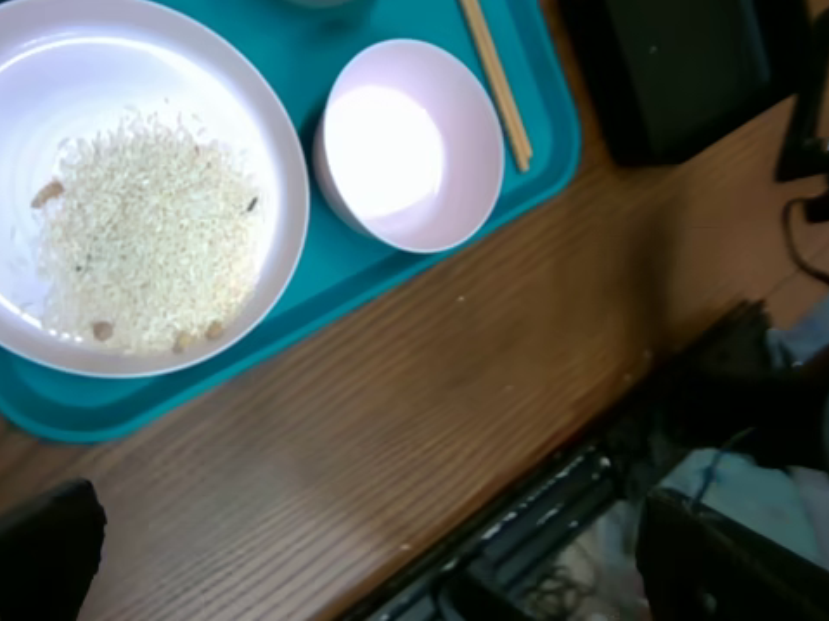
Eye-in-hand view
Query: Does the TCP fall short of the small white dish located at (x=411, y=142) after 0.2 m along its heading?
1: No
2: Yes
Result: 2
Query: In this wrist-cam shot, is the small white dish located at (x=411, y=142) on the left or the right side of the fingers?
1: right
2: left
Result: 1
